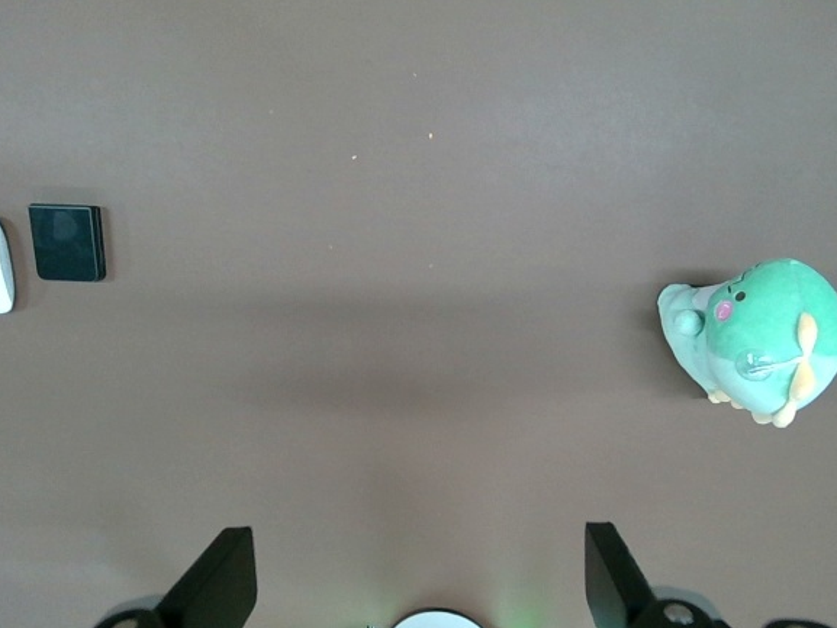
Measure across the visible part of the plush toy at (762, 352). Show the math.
Actual span ≈ 12.4 cm
Endpoints: (742, 274), (781, 426)
Span in the image = √((781 − 742)² + (426 − 274)²) = 157 px
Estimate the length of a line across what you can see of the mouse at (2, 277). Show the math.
Actual span ≈ 9.7 cm
Endpoints: (2, 228), (2, 312)
Span in the image = 312 − 228 = 84 px
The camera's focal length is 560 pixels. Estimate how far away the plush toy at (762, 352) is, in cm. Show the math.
Distance = focal length × actual span / span in the image = 560 × 12.4 / 157 = 44.2 cm
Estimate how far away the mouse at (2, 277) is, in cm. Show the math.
Distance = focal length × actual span / span in the image = 560 × 9.7 / 84 = 64.7 cm
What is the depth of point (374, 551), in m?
0.69
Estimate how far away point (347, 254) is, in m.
0.61
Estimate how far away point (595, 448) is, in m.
0.64
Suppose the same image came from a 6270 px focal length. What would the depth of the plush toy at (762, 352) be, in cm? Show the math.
Distance = focal length × actual span / span in the image = 6270 × 12.4 / 157 = 495.2 cm
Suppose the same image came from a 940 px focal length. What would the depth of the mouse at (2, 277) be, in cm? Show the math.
Distance = focal length × actual span / span in the image = 940 × 9.7 / 84 = 108.5 cm
